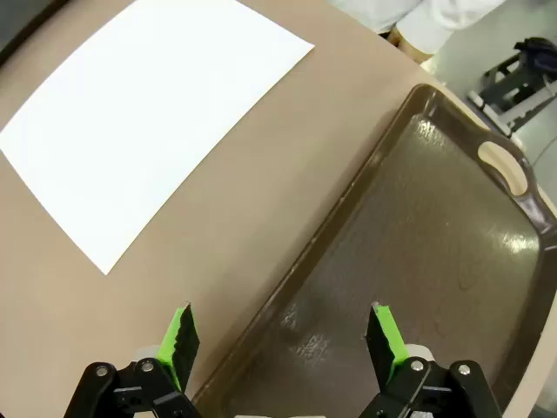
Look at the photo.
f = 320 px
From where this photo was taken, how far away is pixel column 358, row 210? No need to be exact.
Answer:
Approx. 26 cm
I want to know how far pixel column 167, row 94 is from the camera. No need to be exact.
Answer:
Approx. 26 cm
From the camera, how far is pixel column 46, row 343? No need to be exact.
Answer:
Approx. 21 cm
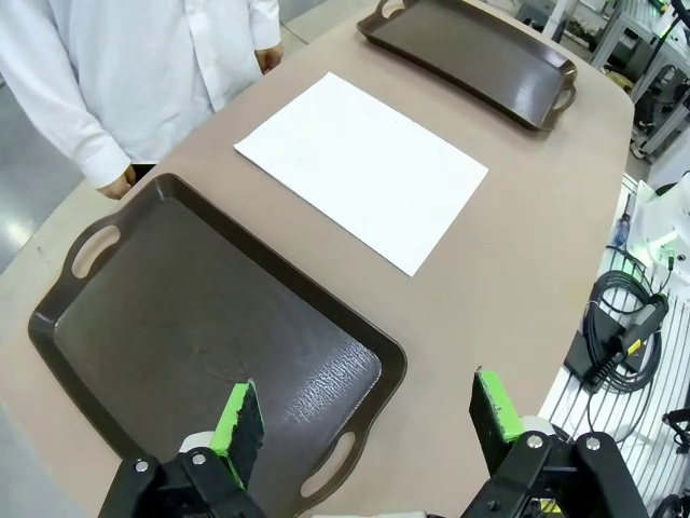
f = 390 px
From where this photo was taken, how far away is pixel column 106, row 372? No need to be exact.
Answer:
Approx. 38 cm
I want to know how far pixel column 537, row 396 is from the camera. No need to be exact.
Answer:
Approx. 41 cm
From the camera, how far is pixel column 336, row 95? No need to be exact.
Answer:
Approx. 57 cm
